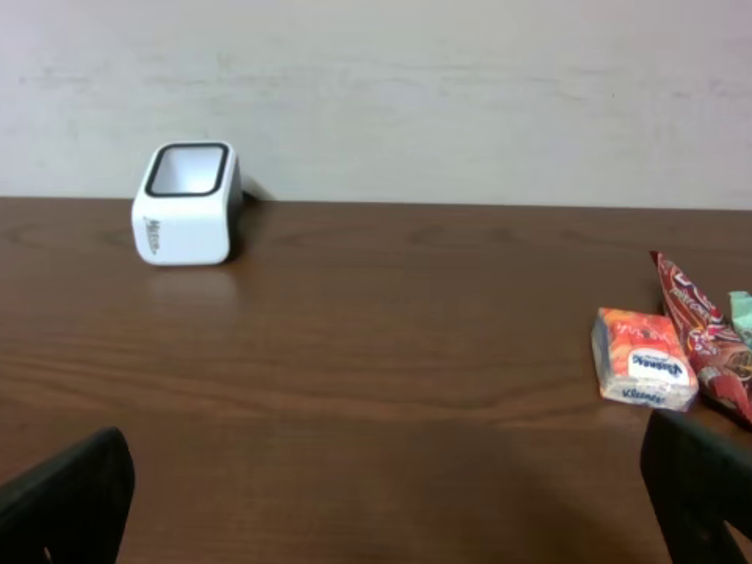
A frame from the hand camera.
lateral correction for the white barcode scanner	left
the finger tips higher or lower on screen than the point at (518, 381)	lower
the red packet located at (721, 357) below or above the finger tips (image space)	above
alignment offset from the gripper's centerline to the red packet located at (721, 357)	right 233 mm and down 118 mm
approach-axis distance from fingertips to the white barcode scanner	384 mm
